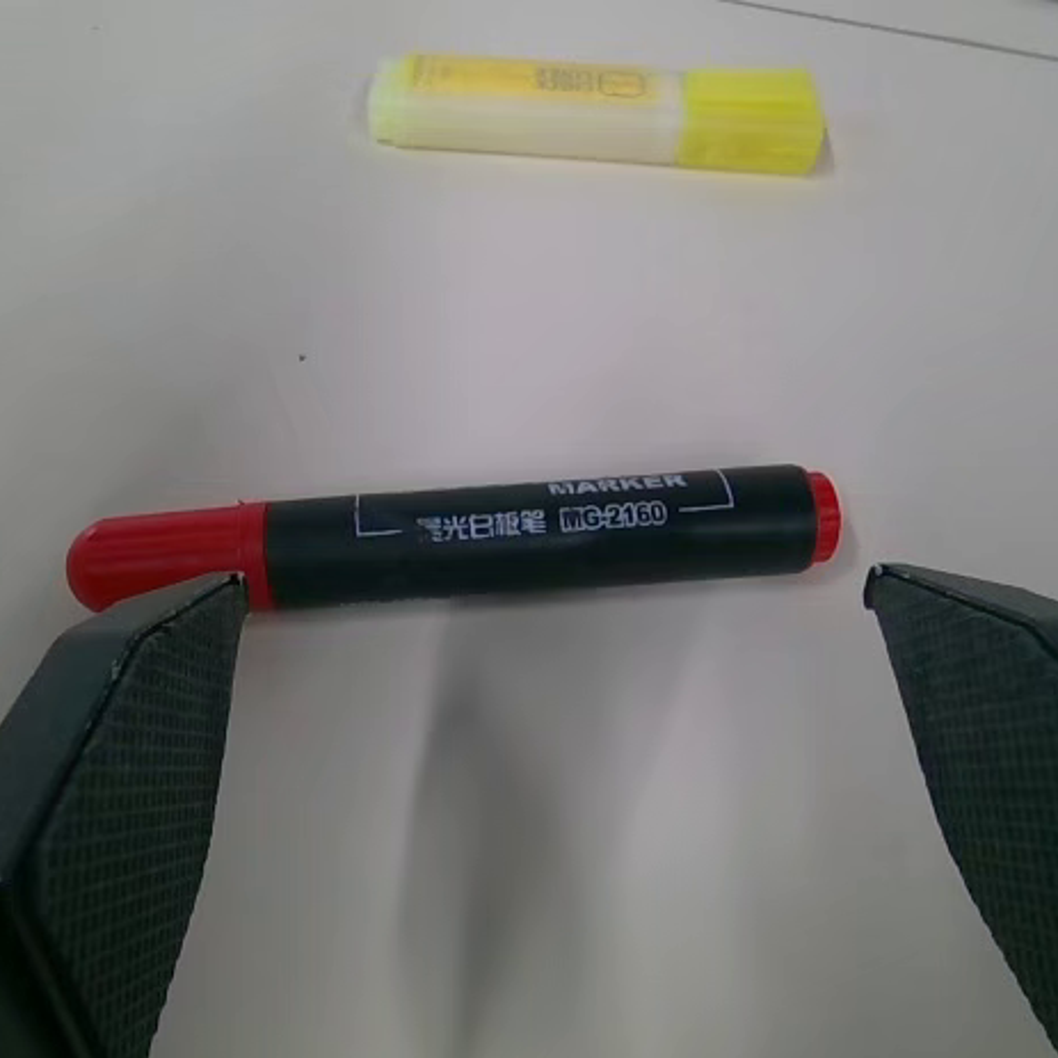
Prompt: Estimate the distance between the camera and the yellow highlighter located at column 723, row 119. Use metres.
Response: 0.201m

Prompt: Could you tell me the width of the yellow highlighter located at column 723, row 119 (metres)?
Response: 0.020m

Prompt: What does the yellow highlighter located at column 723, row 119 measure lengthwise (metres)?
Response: 0.102m

